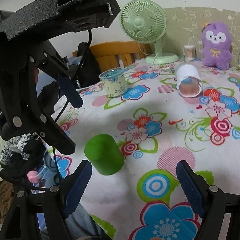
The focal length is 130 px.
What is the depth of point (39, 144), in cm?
65.7
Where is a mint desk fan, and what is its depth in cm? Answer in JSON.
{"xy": [144, 22], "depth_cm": 38.6}
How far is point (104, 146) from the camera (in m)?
0.179
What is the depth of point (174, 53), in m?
0.609
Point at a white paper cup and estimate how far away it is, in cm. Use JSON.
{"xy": [189, 82], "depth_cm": 27.7}
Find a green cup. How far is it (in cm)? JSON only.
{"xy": [104, 157], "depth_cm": 16.8}
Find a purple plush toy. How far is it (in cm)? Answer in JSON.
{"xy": [216, 45], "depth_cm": 36.1}
